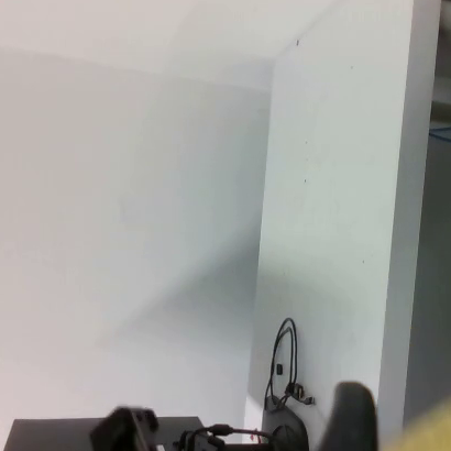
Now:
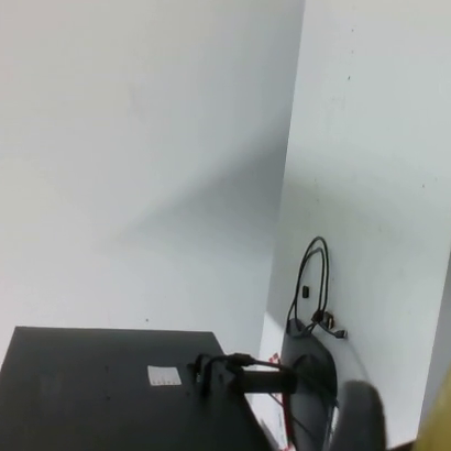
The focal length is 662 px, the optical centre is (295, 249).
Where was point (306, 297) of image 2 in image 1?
[280, 374]
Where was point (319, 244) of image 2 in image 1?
[289, 325]
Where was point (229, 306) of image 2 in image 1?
[214, 397]
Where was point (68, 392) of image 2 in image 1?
out of view
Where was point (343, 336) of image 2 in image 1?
[311, 402]
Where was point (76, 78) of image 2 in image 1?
[71, 195]
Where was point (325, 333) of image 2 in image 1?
[296, 403]
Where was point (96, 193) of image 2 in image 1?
[88, 295]
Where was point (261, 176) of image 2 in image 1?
[239, 273]
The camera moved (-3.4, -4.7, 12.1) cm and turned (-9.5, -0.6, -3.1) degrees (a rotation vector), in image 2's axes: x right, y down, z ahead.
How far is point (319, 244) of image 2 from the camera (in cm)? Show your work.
In image 1: (289, 325)
Lens distortion: small
Without the rotation = (289, 325) rotated by (9.5, 0.6, 3.1) degrees = (295, 215)
Parallax in y = 215 - 244 = -29 px
Pixels from centre = 215 - 249 = -34 px
Depth = (focal length · move down - pixels from centre · move ahead) / parallax = (662 · (-4.7) - (-34) · 12.1) / (-29) = (-3111.4 - (-411.4)) / (-29) = -2700 / (-29) = 93.1 cm
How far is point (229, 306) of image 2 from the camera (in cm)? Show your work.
In image 1: (214, 397)
Lens distortion: small
Without the rotation = (214, 397) rotated by (9.5, 0.6, 3.1) degrees = (218, 281)
Parallax in y = 281 - 306 = -25 px
Pixels from centre = 281 - 249 = 32 px
Depth = (focal length · move down - pixels from centre · move ahead) / parallax = (662 · (-4.7) - 32 · 12.1) / (-25) = (-3111.4 - 387.2) / (-25) = -3498.6 / (-25) = 139.9 cm
